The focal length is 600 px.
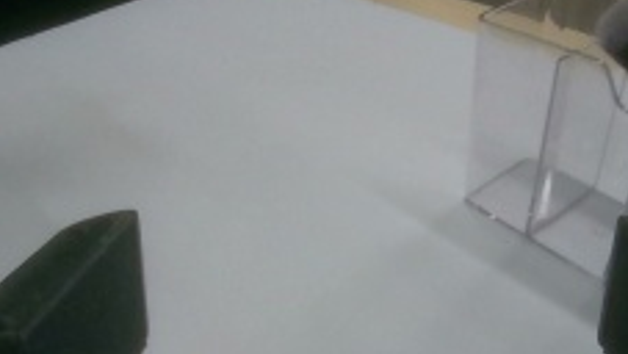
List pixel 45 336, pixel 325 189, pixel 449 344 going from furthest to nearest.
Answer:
pixel 325 189, pixel 449 344, pixel 45 336

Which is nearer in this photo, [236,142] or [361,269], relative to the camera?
[361,269]

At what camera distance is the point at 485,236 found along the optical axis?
0.967 ft

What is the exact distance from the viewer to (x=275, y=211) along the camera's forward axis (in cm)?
32.5

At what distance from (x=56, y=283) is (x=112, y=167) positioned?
31.9 cm

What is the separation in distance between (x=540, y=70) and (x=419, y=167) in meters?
0.114

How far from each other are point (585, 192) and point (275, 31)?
326mm

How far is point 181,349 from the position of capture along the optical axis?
0.842ft

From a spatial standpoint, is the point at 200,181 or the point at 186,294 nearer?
the point at 186,294

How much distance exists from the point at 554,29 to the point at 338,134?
14.4 centimetres

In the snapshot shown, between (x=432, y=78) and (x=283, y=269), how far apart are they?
0.204 metres

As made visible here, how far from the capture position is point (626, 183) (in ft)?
0.770

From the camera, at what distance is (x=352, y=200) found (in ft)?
1.070

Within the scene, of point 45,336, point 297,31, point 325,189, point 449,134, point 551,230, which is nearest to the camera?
point 45,336

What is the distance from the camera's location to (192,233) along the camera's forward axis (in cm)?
31.7

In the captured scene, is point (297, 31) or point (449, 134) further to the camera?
point (297, 31)

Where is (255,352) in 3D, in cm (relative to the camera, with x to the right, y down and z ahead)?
(-2.5, 7.5, 25.2)

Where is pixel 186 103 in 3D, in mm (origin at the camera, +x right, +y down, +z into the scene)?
(-90, -52, 430)

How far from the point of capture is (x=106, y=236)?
0.084 meters

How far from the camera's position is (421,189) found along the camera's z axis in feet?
1.076

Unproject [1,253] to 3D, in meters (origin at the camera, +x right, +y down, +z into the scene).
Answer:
(-0.166, 0.041, 0.318)

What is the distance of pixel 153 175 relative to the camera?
36.3 cm

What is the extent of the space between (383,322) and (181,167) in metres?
0.170
